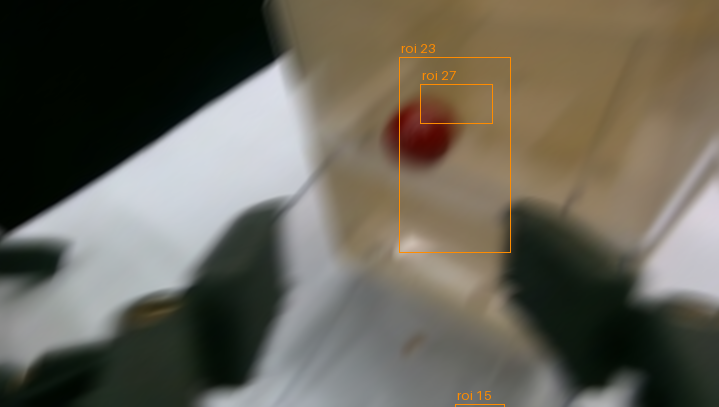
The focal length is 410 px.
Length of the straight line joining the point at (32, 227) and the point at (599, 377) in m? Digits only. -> 0.360
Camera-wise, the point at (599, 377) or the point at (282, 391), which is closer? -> point at (599, 377)
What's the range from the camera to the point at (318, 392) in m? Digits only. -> 0.197
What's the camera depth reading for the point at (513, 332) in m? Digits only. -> 0.194
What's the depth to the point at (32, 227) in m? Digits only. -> 0.296
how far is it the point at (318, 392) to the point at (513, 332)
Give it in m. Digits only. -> 0.098
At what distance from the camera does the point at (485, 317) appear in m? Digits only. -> 0.198
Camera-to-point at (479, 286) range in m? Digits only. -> 0.207
